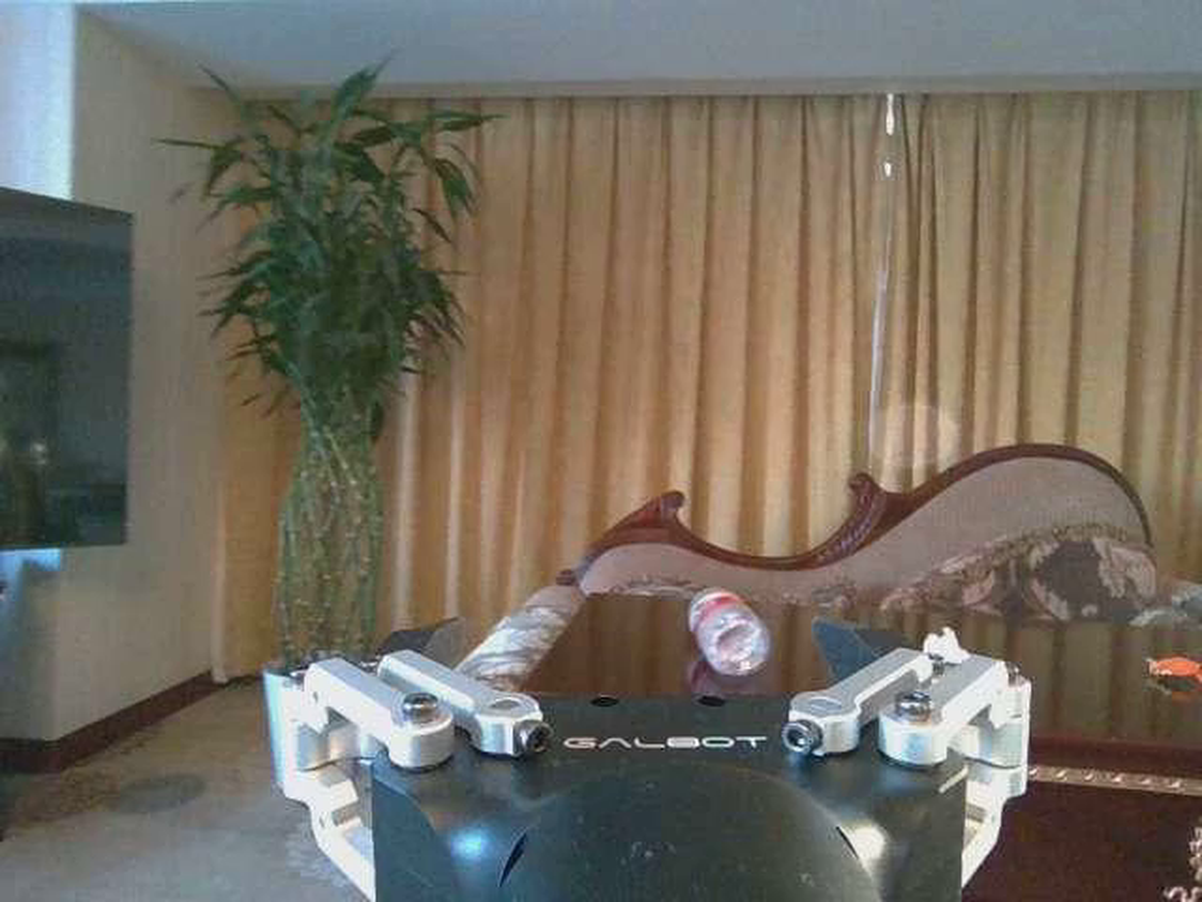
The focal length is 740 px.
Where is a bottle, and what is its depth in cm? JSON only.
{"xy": [733, 637], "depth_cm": 71.1}
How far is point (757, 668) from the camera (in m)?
0.710
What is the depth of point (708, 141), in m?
2.744
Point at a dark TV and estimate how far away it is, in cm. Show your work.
Position in the image: (64, 252)
Edges: (65, 202), (65, 545)
Apparent span = 545 − 202 = 343 px
Physical span ≈ 93.2 cm
Depth = focal length × physical span / apparent span = 740 × 93.2 / 343 = 201.1 cm
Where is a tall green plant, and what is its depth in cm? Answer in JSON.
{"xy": [335, 290], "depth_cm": 208.7}
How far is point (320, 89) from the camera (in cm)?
269.4
